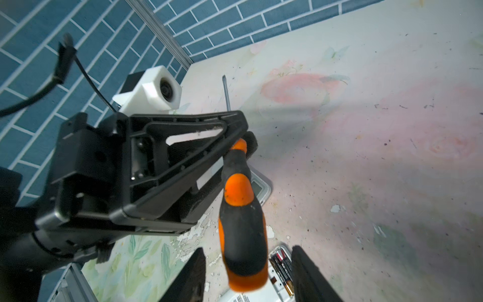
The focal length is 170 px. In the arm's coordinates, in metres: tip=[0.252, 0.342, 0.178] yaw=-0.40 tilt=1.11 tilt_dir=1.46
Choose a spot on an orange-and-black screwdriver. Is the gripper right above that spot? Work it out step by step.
Orange-and-black screwdriver: at (240, 209)
Where the gripper would land: (244, 255)
Offset right in the image ≈ 0.007 m (measured parallel to the ground, though from here the point appears left of the landing spot)
Offset up in the image ≈ 0.019 m
Image right, in the arm's axes = (cos(yaw), sin(yaw)) = (cos(-0.40), sin(-0.40)) = (0.921, -0.389)
Image up, in the arm's axes = (-sin(yaw), cos(yaw)) = (0.389, 0.921)
Move = offset right · image right + offset up · image up = 0.007 · (0.921, -0.389) + 0.019 · (0.389, 0.921) = (0.014, 0.015) m
Goal = tip + move = (0.252, 0.342) + (0.014, 0.015) = (0.266, 0.357) m
Length of the move = √(0.014² + 0.015²) = 0.021 m
Lined up (within 0.02 m)? 0.021 ≥ 0.02, so no
